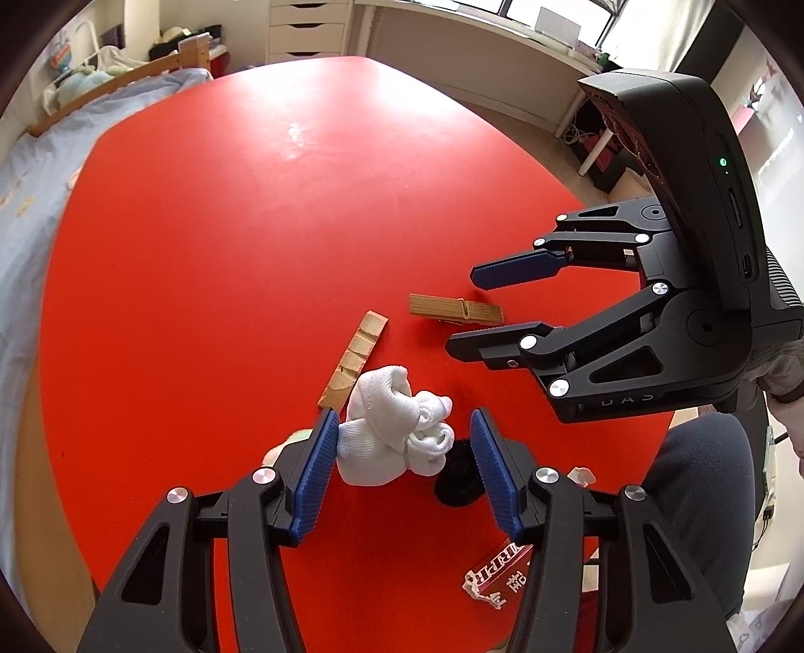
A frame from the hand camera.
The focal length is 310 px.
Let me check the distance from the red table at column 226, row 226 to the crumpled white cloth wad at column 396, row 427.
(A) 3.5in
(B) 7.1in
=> (B)
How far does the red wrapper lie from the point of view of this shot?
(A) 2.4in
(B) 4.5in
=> (B)
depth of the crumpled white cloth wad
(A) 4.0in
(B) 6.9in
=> (A)
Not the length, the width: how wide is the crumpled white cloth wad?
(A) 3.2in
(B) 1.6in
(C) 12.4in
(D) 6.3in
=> (B)
